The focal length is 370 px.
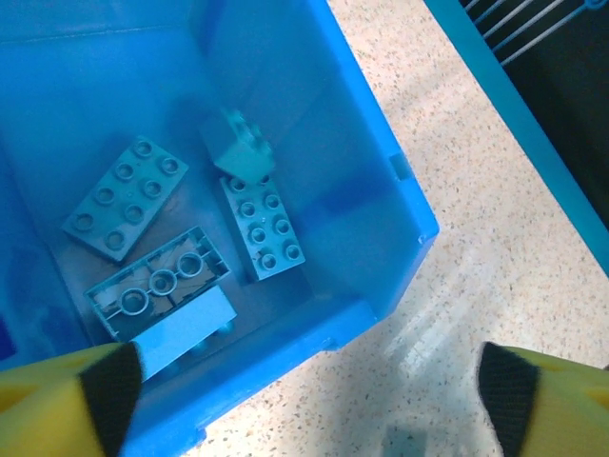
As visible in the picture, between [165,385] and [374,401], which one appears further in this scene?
[374,401]

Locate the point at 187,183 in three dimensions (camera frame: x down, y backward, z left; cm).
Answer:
(-2.7, -22.5, 7.1)

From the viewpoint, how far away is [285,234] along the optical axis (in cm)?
22.2

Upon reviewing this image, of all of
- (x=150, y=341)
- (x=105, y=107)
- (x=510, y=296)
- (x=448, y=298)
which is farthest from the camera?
(x=510, y=296)

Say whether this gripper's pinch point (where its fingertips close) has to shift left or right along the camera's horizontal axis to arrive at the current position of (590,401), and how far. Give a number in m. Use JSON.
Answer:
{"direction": "right", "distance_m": 0.048}

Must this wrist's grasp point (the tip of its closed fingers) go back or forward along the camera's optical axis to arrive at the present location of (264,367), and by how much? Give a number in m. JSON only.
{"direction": "forward", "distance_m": 0.074}

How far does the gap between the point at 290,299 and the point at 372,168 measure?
111 millimetres

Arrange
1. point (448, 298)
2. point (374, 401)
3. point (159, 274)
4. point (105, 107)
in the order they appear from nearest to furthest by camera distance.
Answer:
point (159, 274) < point (105, 107) < point (374, 401) < point (448, 298)

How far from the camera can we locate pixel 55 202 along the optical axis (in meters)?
0.19

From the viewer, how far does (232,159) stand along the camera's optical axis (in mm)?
195

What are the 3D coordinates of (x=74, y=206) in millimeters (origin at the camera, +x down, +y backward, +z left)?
(-12, -197, 123)

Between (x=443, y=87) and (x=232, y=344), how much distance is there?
301mm

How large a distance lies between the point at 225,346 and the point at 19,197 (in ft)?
0.43

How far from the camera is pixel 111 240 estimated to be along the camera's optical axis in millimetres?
185

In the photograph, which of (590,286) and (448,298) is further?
(590,286)

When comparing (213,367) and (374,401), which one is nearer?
(213,367)

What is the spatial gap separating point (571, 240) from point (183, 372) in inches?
15.53

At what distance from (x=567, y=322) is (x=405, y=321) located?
0.19 m

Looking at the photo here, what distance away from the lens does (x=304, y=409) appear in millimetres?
225

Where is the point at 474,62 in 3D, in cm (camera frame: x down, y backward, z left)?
(-17.5, -38.8, -18.0)

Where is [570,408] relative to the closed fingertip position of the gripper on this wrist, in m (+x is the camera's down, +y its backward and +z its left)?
(-0.003, 0.030, -0.044)

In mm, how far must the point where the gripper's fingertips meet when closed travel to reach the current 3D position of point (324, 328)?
91

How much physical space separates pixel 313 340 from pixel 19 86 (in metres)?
0.21

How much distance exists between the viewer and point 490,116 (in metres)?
0.37

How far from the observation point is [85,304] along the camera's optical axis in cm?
18.7

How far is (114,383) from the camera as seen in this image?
82 mm

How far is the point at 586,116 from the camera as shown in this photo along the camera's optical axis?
0.38 m
